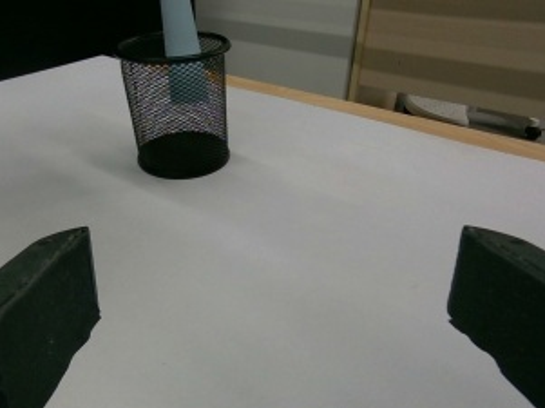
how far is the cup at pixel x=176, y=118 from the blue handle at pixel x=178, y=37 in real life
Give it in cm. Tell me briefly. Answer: Straight line: 6.9 cm.
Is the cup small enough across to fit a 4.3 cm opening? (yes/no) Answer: No
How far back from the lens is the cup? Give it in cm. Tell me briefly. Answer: 30.2 cm or so.
